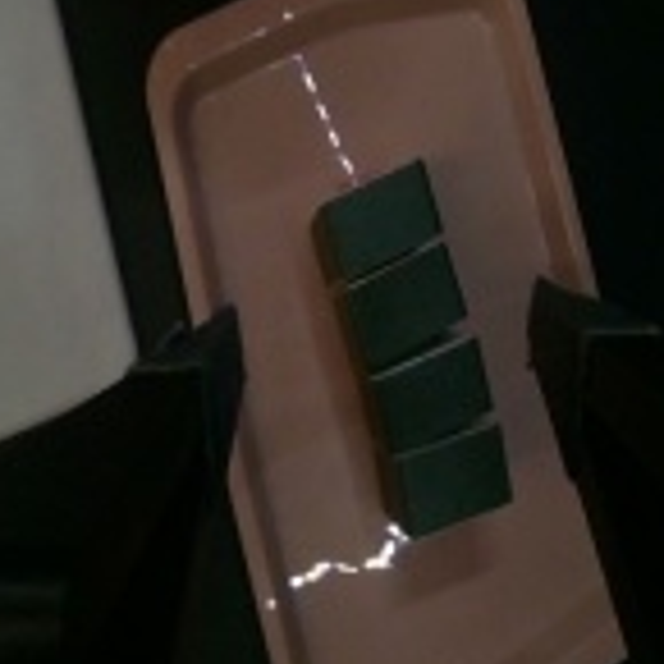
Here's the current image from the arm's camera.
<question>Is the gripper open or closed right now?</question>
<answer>Open</answer>
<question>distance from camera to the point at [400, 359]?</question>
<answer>24.9 cm</answer>
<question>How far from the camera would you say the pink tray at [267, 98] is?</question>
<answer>27.3 cm</answer>
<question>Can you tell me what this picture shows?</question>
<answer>A dim view between two dark gripper fingers shows four dark green blocks lined up in a row on a pinkish tray.</answer>
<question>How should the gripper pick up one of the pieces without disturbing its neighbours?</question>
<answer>Grip an end piece gently</answer>
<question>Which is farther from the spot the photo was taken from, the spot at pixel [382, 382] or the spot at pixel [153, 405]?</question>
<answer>the spot at pixel [382, 382]</answer>
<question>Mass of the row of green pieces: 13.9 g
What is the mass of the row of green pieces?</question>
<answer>13.9 g</answer>
